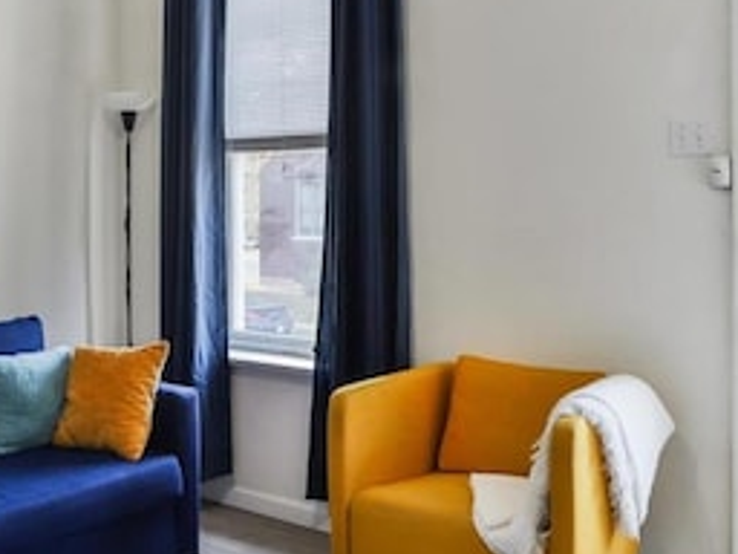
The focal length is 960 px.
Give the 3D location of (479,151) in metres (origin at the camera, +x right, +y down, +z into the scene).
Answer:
(0.37, -0.44, 3.44)

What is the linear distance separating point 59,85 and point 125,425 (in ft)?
5.42

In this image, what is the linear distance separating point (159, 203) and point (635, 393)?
2.12 meters

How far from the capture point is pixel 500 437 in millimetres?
3133

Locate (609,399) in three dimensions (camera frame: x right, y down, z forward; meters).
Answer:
(0.62, 0.32, 2.78)

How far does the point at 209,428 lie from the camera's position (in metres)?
3.98

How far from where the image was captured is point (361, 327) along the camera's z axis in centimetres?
358

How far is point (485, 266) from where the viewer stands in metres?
3.45

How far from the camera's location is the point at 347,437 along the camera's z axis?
113 inches

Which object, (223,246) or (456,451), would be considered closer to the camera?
(456,451)

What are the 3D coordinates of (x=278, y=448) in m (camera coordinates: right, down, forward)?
(-0.38, 0.69, 3.97)

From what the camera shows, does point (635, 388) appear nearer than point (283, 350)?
Yes

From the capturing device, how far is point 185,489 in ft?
10.8

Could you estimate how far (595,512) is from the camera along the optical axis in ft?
8.64

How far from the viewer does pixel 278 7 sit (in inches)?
151

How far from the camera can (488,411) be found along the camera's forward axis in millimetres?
3174

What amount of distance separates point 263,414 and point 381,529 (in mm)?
1259

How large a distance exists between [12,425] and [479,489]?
154cm

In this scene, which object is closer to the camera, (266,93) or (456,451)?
(456,451)

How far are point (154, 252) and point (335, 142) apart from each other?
3.65 ft

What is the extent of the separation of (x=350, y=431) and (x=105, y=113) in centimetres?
208
